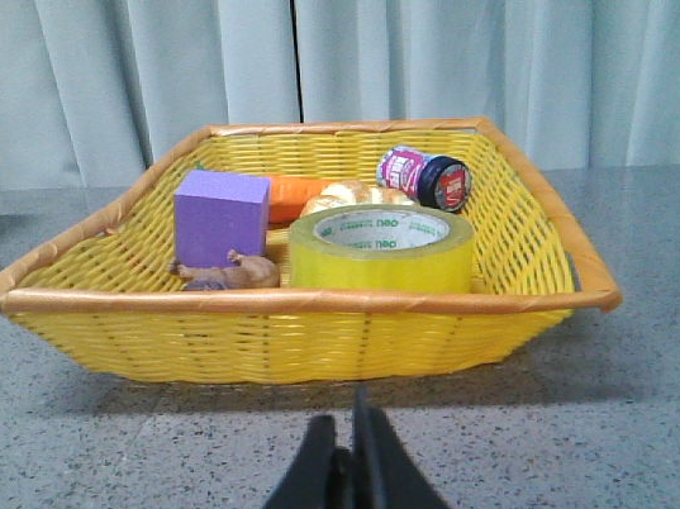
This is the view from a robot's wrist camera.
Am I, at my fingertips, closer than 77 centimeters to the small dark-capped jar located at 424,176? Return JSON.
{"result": true}
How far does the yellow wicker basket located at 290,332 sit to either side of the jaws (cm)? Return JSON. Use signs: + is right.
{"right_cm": -2.6}
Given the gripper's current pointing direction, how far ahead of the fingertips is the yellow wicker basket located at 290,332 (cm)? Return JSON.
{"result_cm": 16.6}
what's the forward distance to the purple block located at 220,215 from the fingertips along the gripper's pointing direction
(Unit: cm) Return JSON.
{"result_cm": 31.9}
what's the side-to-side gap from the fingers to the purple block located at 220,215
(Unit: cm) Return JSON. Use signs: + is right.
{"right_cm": -8.5}
